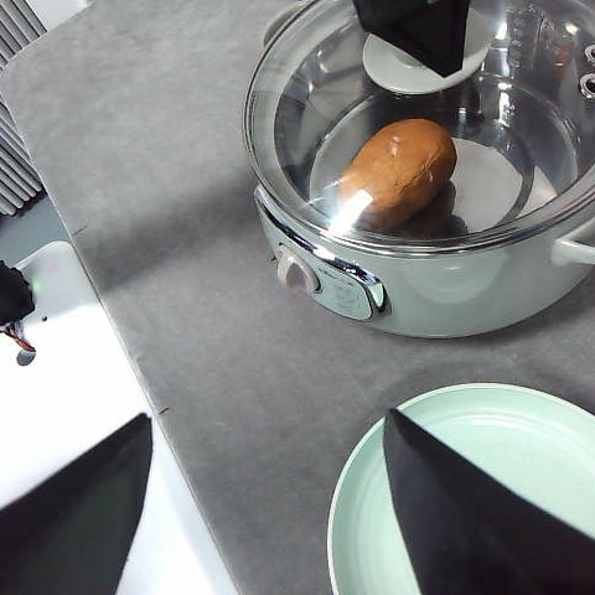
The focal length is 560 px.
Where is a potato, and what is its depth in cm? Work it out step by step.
Pixel: (399, 170)
Endpoints: (359, 215), (439, 126)
Apparent span = √((439 - 359)² + (215 - 126)²) = 120 px
True span ≈ 8.0 cm
Distance from the camera = focal length × true span / apparent span = 560 × 8.0 / 120 = 37.3 cm
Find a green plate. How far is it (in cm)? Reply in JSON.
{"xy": [537, 443], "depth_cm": 36.2}
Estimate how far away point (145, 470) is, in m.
0.117
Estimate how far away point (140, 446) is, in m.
0.111
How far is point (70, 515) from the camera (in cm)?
8.2
